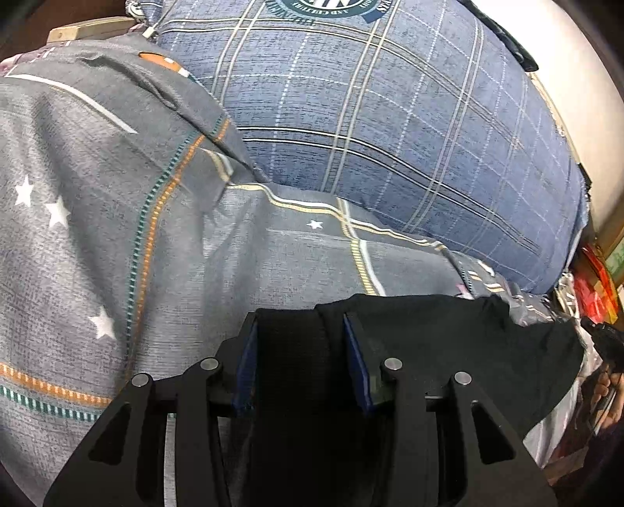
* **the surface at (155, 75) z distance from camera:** 13.7 cm
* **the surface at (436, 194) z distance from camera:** 30.6 cm
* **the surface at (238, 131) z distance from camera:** 24.7 cm
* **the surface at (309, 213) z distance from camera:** 26.3 cm
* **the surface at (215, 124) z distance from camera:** 20.4 cm
